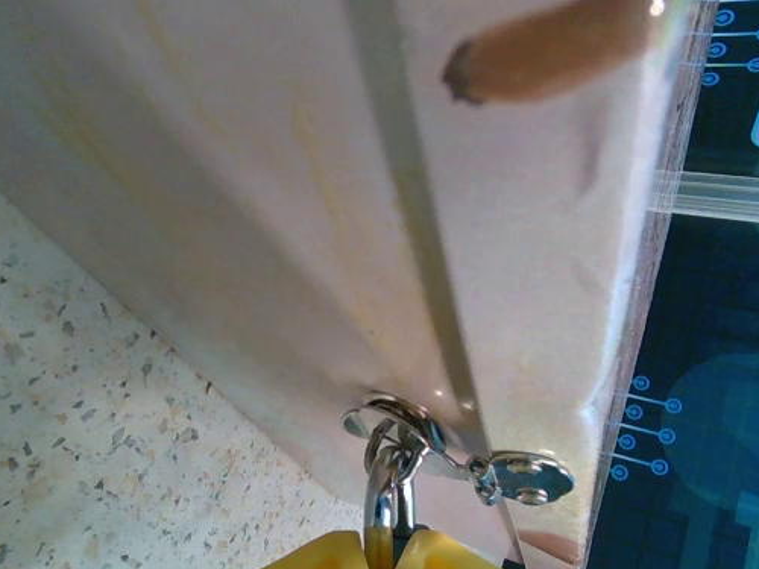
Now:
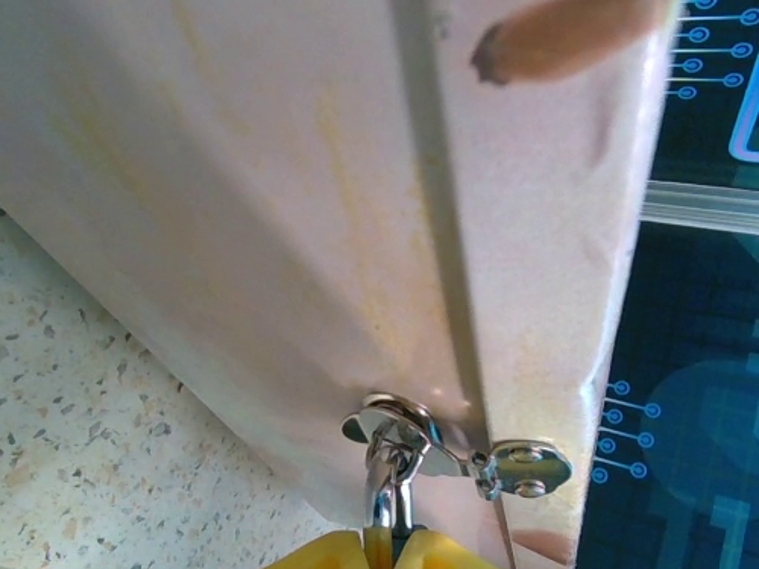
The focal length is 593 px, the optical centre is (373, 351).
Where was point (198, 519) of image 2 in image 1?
[226, 530]
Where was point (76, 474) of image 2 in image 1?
[98, 486]
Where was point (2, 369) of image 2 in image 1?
[16, 371]
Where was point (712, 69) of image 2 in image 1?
[736, 53]
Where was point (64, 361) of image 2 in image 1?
[84, 362]
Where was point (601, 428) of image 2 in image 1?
[621, 425]
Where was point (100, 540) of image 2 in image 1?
[125, 558]
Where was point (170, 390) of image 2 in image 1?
[198, 392]
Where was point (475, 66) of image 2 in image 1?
moved
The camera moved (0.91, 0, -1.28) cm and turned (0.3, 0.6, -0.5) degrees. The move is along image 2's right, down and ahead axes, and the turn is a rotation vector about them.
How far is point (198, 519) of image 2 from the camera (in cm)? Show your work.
Match in image 1: (226, 530)
Lens distortion: small
Corrected for the turn = (226, 530) rotated by (-0.3, -0.6, 0.5) degrees = (218, 533)
Shift in x = 218 - 198 = 20 px
Pixels from centre = 218 - 373 = -155 px
Depth = (focal length · move right - pixels from centre · move ahead) / shift = (593 · 0.91 - (-155) · (-1.28)) / 20 = (539.63 - 198.4) / 20 = 341.23 / 20 = 17.1 cm
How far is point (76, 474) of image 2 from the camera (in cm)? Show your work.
Match in image 1: (98, 486)
Lens distortion: small
Corrected for the turn = (98, 486) rotated by (-0.3, -0.6, 0.5) degrees = (89, 487)
Shift in x = 89 - 76 = 13 px
Pixels from centre = 89 - 373 = -284 px
Depth = (focal length · move right - pixels from centre · move ahead) / shift = (593 · 0.91 - (-284) · (-1.28)) / 13 = (539.63 - 363.52) / 13 = 176.11 / 13 = 13.5 cm
